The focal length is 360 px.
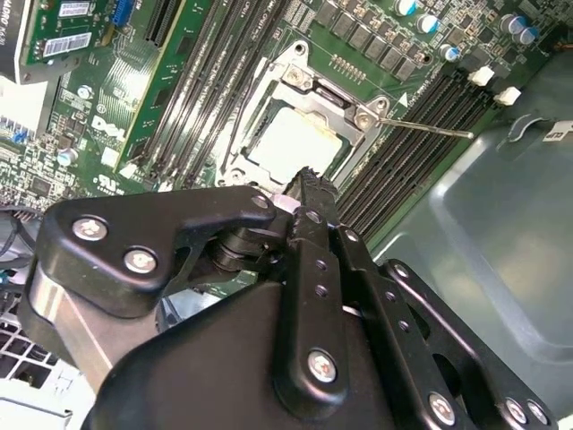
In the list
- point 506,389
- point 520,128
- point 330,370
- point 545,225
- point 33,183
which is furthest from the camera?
point 33,183

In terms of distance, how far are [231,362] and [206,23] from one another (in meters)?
0.173

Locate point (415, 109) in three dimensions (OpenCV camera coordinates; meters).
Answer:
(0.075, -0.060, 0.204)

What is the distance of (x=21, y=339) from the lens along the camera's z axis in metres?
0.245

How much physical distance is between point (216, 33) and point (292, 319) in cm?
16.5

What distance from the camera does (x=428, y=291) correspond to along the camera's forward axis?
0.376 ft

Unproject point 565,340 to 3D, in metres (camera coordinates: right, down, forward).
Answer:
(0.102, 0.046, 0.127)

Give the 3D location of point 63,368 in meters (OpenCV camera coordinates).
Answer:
(-0.155, 0.108, 0.245)

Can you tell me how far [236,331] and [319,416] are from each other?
0.021 meters

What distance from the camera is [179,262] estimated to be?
0.094 m

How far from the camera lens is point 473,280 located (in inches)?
6.86

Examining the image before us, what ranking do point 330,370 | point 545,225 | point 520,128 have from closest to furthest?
1. point 330,370
2. point 545,225
3. point 520,128

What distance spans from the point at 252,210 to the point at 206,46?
0.399 ft

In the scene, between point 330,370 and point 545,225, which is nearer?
point 330,370

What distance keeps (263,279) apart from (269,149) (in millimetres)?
116

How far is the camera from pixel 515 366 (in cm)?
13.7

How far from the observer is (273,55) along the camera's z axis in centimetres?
19.0

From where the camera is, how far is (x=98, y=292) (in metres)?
0.065

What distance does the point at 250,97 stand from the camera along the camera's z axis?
20.1 centimetres

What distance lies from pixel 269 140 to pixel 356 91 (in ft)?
0.186

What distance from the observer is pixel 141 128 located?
0.616 ft

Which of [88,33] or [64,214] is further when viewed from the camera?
[88,33]

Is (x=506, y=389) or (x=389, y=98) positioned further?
(x=389, y=98)
